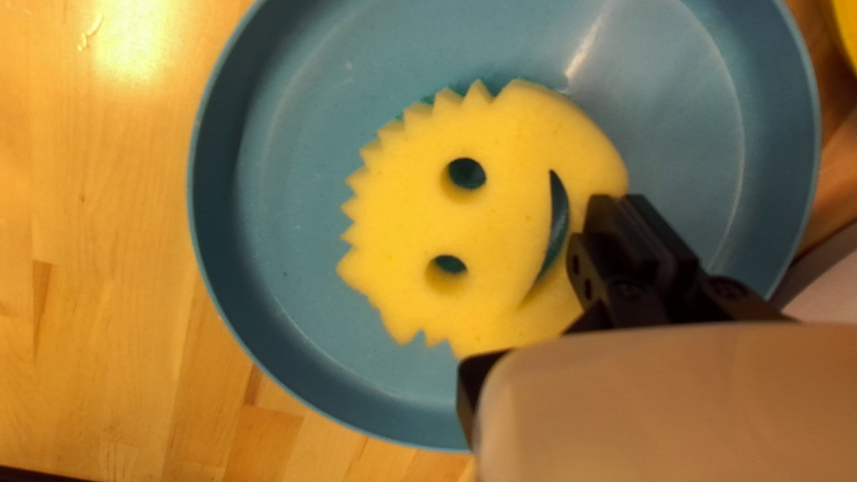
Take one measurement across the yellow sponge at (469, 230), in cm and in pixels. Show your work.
Actual size ≈ 9.9 cm
Edges: (428, 346), (524, 81)
Size in the image = √((524 - 428)² + (346 - 81)²) = 282 px
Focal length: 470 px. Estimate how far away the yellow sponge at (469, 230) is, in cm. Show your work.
Distance from the camera = focal length · actual size / size in the image = 470 · 9.9 / 282 = 16.5 cm
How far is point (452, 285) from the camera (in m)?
0.177
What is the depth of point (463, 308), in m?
0.173
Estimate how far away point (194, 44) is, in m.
0.177
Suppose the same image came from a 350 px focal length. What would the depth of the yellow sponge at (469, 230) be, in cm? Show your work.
Distance from the camera = focal length · actual size / size in the image = 350 · 9.9 / 282 = 12.3 cm
